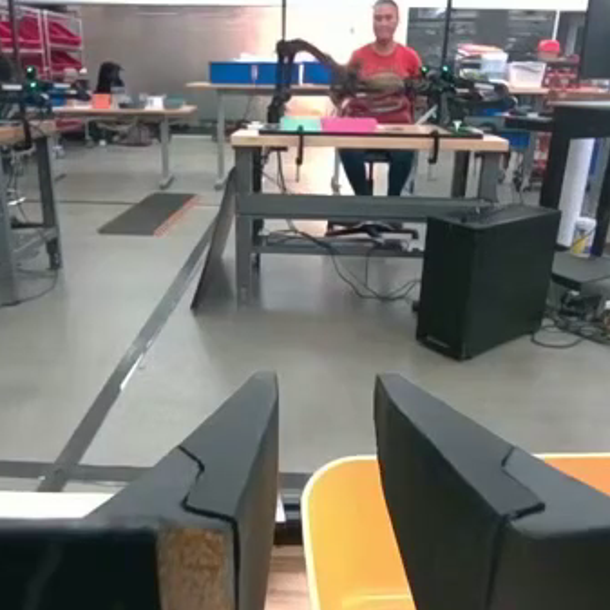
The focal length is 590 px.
(1) Could you tell me the side and height adjustment to line the gripper up with the orange bin seen at <355, 576>?
Solution: Right 32 millimeters / down 189 millimeters.
(2) How much approach distance remains between the fingertips and the orange bin seen at <355, 576>?
Solution: ~142 millimeters.
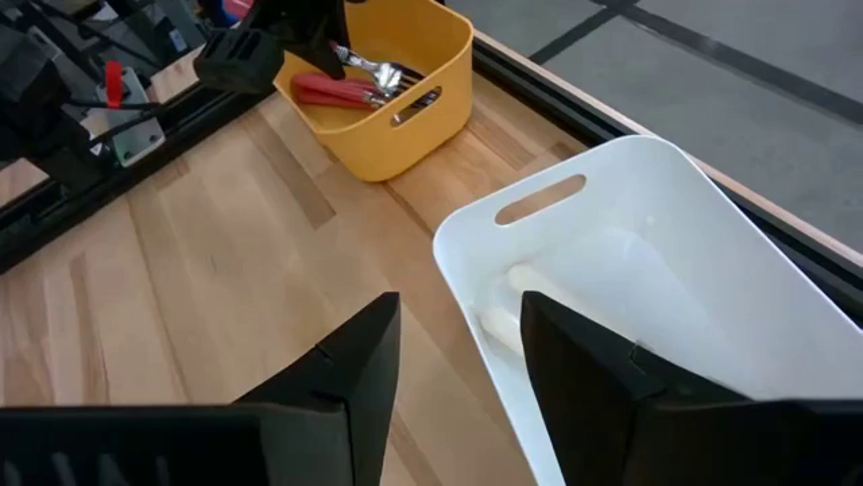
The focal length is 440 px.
(3) Could you tell me the side and height adjustment to line the gripper up with the orange bin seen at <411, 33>?
Solution: Left 27 millimeters / up 93 millimeters.
(4) How much approach distance remains between the fingertips and the orange bin?
Solution: ~358 millimeters.
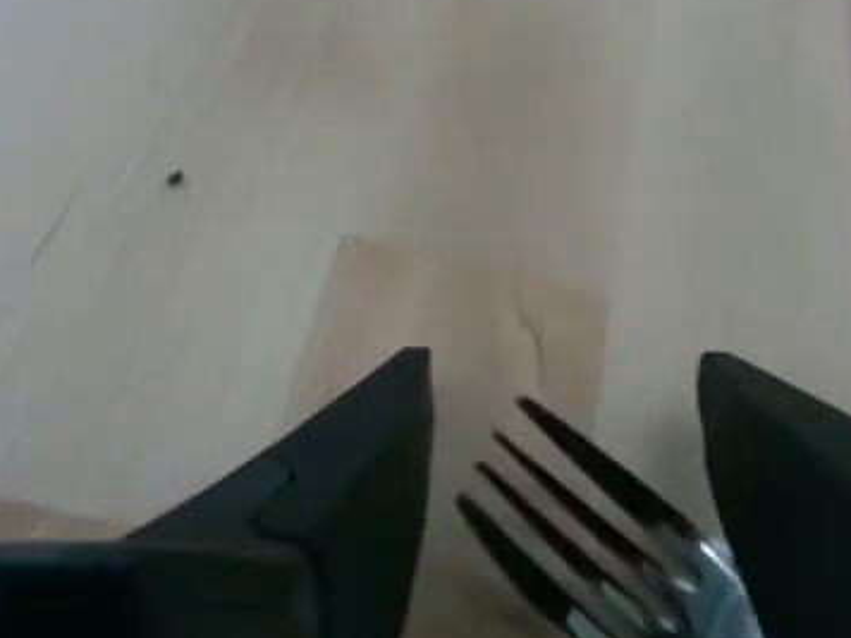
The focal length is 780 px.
(5) Could you tell me the side and height adjustment to line the gripper up with the fork?
Solution: Right 13 millimeters / down 22 millimeters.
